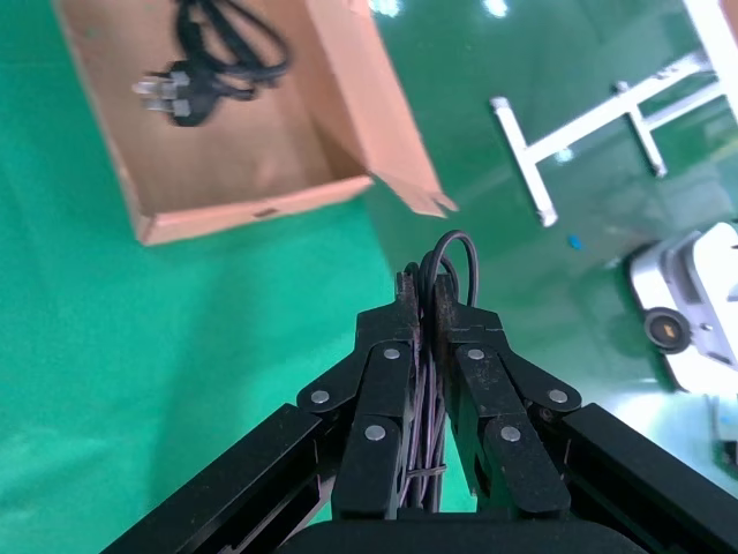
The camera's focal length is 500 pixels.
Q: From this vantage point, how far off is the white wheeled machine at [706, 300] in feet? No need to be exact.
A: 5 feet
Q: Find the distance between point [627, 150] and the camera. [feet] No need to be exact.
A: 7 feet
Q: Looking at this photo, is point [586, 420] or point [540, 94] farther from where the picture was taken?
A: Point [540, 94]
